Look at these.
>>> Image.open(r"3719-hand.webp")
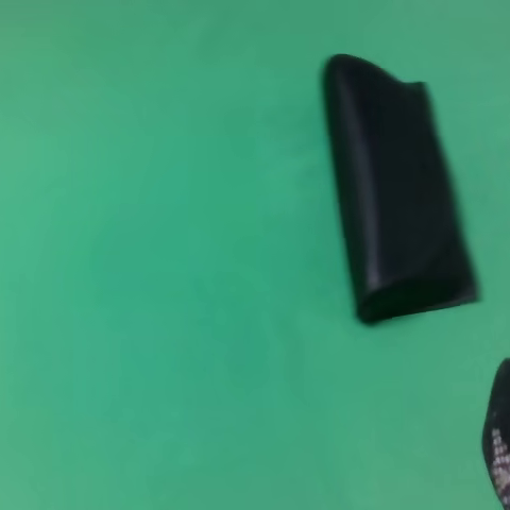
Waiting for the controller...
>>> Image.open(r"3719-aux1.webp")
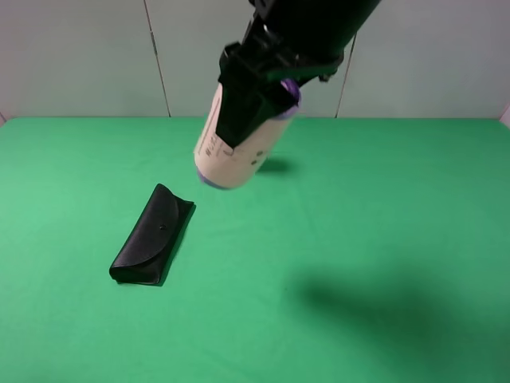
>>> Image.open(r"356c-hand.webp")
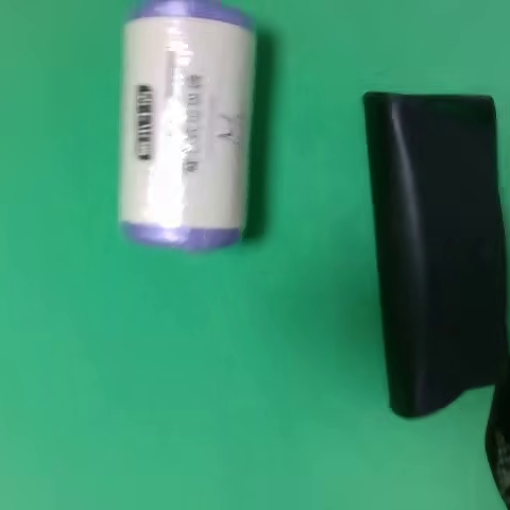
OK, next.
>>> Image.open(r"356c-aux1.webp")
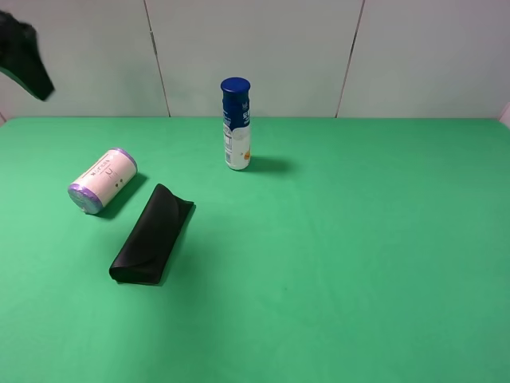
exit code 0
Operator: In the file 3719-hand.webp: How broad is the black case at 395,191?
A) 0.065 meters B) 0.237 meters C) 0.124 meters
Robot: A)
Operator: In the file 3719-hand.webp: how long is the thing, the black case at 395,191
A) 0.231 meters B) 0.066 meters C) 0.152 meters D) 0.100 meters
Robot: C)
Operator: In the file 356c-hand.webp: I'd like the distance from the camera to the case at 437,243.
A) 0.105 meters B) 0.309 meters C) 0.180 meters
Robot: B)
